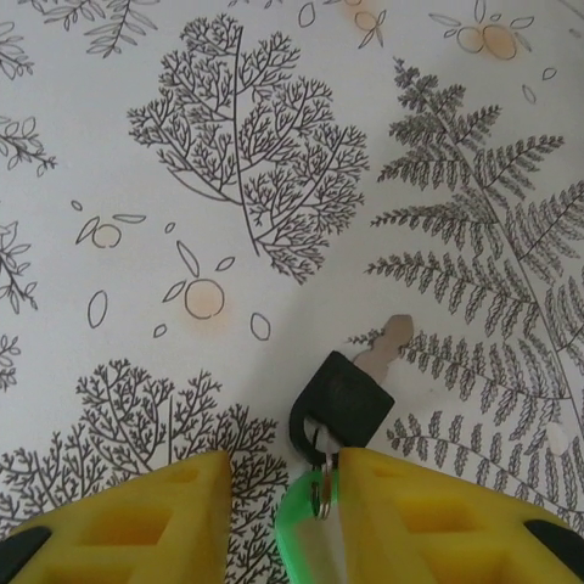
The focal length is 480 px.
Query: Hey, is the green key at <307, 529> within 30 mm of your fingertips right now? Reply YES or NO.
Result: YES.
